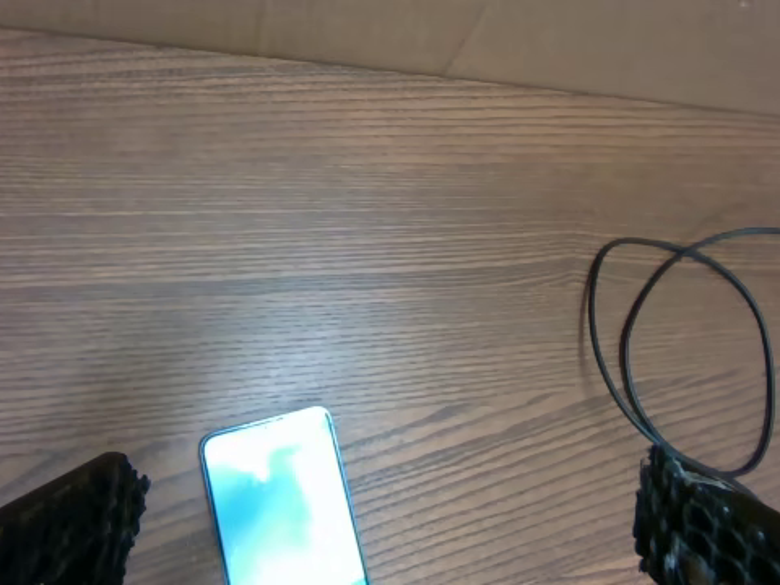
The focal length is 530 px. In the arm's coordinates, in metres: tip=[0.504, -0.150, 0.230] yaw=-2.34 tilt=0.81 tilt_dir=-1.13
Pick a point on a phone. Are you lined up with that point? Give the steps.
Phone: at (272, 463)
Going straight down, the gripper lands at: (254, 457)
Gap right in the image ≈ 0.011 m
Gap up in the image ≈ -0.004 m
Image right, in the arm's axes = (cos(yaw), sin(yaw)) = (cos(-2.34), sin(-2.34)) = (-0.696, -0.718)
Image up, in the arm's axes = (-sin(yaw), cos(yaw)) = (0.718, -0.696)
Move = gap right * image right + gap up * image up = 0.011 * (-0.696, -0.718) + (-0.004) * (0.718, -0.696) = (-0.011, -0.005) m
Goal = tip + move = (0.504, -0.150) + (-0.011, -0.005) = (0.493, -0.155) m
Distance to move = sqrt((-0.011)^2 + (-0.005)^2) = 0.012 m
Lined up (within 0.02 m)? 0.012 < 0.02, so yes
